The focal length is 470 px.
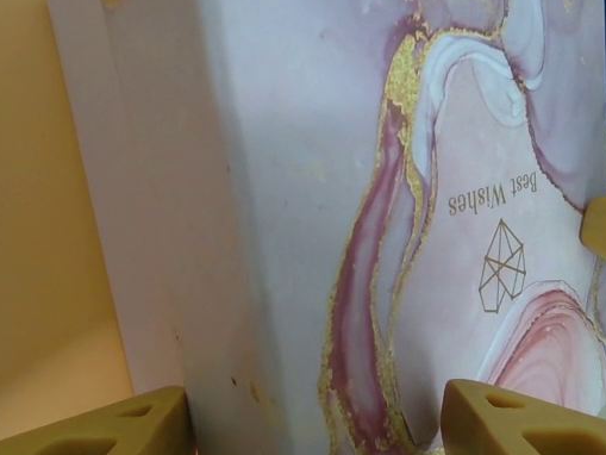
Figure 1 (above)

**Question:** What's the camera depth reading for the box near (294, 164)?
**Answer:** 6.6 centimetres

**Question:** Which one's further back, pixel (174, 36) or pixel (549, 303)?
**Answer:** Pixel (549, 303)

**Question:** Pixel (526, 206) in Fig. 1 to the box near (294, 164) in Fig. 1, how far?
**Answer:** 7.8 centimetres

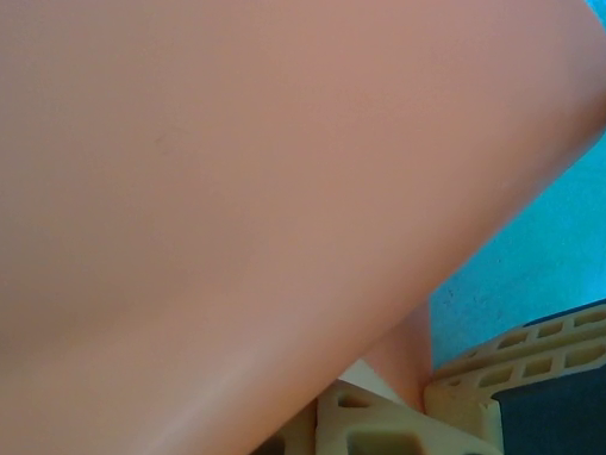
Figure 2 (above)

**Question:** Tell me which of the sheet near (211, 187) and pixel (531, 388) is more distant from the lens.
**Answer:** Pixel (531, 388)

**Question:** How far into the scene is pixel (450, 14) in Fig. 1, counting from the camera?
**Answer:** 9.1 centimetres

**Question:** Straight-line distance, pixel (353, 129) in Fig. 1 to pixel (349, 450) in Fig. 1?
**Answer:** 5.2 centimetres

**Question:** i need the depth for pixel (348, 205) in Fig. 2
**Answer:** 6.1 centimetres

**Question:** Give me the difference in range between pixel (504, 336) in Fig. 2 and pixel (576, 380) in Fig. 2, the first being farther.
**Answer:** 5.2 centimetres

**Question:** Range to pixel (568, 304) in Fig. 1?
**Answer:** 13.7 centimetres

